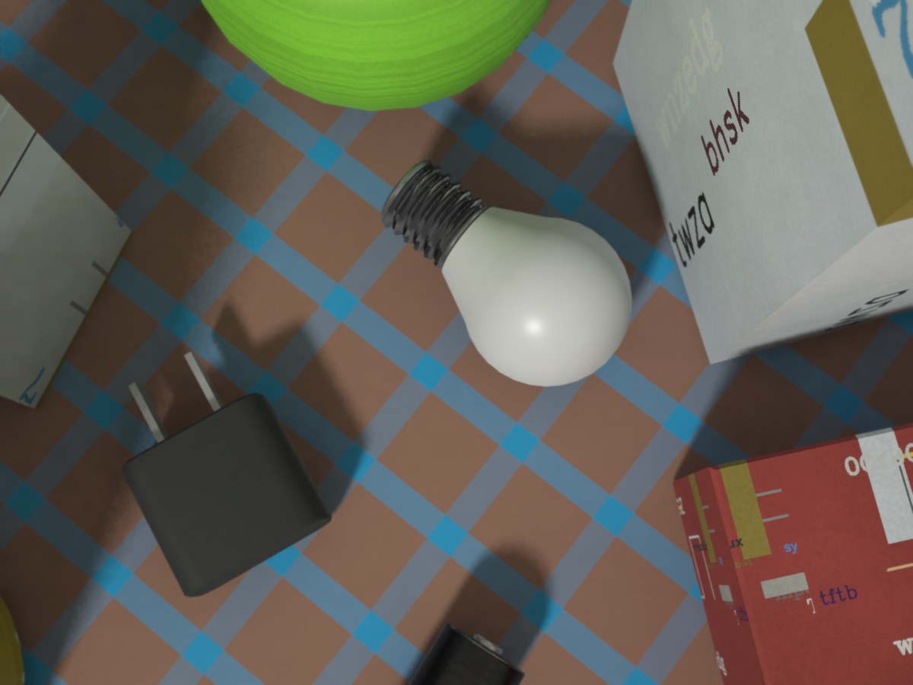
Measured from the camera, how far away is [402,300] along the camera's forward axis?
0.24 meters

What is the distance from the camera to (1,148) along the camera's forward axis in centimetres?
17.6

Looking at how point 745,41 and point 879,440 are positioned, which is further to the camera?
point 879,440

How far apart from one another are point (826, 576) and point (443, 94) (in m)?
0.12

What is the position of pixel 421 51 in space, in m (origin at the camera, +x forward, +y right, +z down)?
(0.198, -0.006, -0.053)

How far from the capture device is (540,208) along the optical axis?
0.789ft

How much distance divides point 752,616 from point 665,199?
0.298 ft

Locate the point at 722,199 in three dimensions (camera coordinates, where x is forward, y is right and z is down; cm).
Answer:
(19.7, 4.8, -2.6)

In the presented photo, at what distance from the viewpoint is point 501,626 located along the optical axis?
0.728 ft

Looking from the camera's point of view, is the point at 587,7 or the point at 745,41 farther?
the point at 587,7

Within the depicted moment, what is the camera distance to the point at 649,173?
24.0 cm

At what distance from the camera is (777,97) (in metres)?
0.16

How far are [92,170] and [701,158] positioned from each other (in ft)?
0.44

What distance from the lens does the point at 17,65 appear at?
248 mm

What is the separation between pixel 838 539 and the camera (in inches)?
7.51

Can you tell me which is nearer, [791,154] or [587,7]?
[791,154]

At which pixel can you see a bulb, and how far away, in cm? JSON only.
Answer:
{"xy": [517, 278], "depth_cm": 20.4}

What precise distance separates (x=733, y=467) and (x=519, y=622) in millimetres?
58
